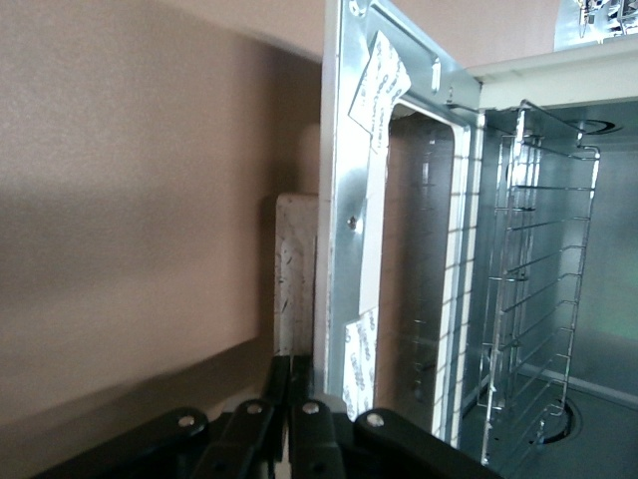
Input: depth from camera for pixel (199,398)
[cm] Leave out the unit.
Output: 16
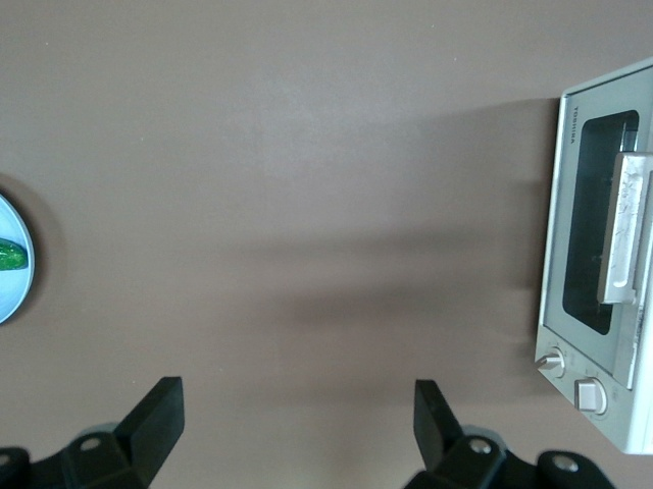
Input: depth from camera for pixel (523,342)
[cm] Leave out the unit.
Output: 56
